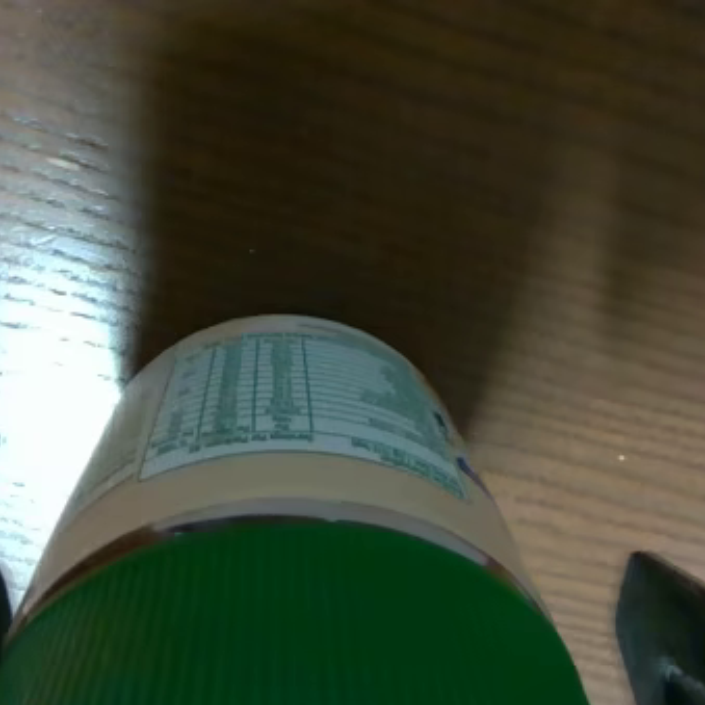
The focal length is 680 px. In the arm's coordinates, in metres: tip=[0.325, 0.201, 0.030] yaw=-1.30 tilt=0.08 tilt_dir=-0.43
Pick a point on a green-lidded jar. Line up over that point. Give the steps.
Green-lidded jar: pixel (281, 602)
Going straight down, the gripper lands at: (291, 471)
Error right in the picture ≈ -0.004 m
Error up in the picture ≈ 0.028 m (as if seen from straight overhead; perspective puts the point's pixel below the landing spot)
Picture right, in the arm's axes = (cos(yaw), sin(yaw)) = (cos(-1.30), sin(-1.30)) = (0.267, -0.964)
Picture up, in the arm's axes = (-sin(yaw), cos(yaw)) = (0.964, 0.267)
Move = error right * picture right + error up * picture up = -0.004 * (0.267, -0.964) + 0.028 * (0.964, 0.267) = (0.026, 0.011) m
New position = tip + move = (0.325, 0.201) + (0.026, 0.011) = (0.351, 0.212) m
Length of the move = sqrt(0.026^2 + 0.011^2) = 0.028 m
Lined up already (within 0.02 m)? 0.028 >= 0.02, so no
